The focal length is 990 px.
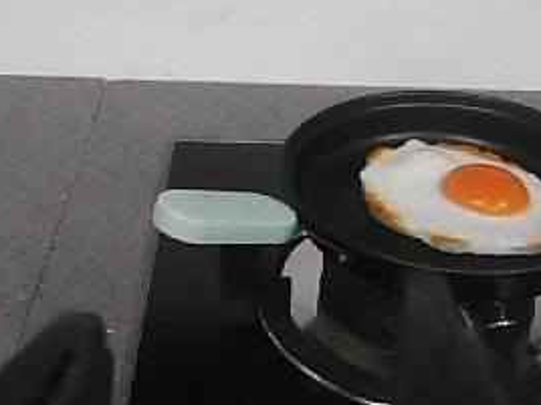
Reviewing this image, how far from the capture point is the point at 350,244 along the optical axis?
427mm

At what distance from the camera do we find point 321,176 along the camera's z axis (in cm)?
50.2

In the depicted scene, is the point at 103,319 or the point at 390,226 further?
the point at 103,319

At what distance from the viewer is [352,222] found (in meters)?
0.468

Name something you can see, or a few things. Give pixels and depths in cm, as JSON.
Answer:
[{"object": "black frying pan", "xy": [328, 176], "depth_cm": 50.5}]

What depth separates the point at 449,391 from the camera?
0.358 feet

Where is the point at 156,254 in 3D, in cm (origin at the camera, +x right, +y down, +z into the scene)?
(-6.5, 3.0, 56.4)

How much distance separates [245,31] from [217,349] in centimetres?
31.1

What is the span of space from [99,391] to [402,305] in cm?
35.1

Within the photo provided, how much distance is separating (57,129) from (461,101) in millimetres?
294

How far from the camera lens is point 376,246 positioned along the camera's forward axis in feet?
1.469

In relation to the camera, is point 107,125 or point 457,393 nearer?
point 457,393

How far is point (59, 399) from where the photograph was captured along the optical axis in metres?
0.099

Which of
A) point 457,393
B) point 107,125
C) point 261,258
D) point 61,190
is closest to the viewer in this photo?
point 457,393

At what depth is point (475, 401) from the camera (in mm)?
101

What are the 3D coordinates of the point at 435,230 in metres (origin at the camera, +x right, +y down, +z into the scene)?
(0.076, 0.013, 0.456)

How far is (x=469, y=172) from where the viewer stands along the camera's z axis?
49.6 centimetres

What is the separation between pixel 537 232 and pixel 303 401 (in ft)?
0.441
